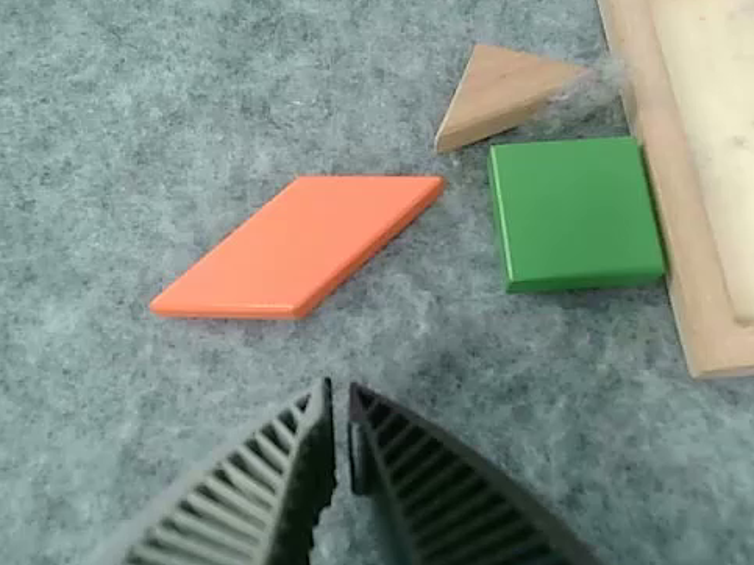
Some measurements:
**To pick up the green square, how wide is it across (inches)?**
1.3 inches

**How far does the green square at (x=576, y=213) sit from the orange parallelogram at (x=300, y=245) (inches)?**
2.4 inches

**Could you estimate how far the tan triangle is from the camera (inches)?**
6.8 inches

